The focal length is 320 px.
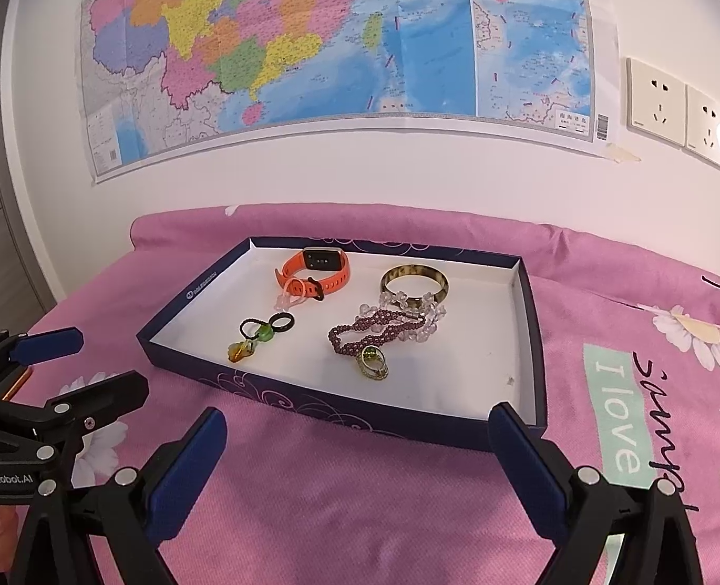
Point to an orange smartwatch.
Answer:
(317,272)

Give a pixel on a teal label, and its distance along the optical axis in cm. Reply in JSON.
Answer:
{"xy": [617, 408], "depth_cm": 16.2}

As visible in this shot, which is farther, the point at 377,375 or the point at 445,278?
the point at 445,278

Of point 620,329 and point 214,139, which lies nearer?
point 620,329

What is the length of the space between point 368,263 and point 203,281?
0.168 m

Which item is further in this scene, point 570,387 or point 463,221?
point 463,221

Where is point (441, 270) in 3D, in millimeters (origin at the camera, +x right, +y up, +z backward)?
(79, 22, -307)

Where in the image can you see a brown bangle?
[414, 283]

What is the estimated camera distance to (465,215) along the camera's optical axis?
34.7cm

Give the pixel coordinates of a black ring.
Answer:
(283, 322)

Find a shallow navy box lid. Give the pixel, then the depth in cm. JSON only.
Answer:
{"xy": [354, 413], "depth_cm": 16.9}

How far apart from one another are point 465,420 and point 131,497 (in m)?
0.144

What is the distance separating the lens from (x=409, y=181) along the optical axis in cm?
35.9

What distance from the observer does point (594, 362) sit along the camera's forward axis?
0.199 m

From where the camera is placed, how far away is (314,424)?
0.602 ft

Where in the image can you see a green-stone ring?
(373, 363)

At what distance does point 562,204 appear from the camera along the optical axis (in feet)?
1.004

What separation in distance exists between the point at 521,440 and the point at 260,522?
0.135 metres

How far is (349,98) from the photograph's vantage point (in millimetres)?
325

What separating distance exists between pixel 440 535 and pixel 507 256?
24.0cm

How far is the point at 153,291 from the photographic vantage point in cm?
34.3

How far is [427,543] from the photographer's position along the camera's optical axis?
0.117m

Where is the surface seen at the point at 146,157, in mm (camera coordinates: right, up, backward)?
(-385, 257, -458)
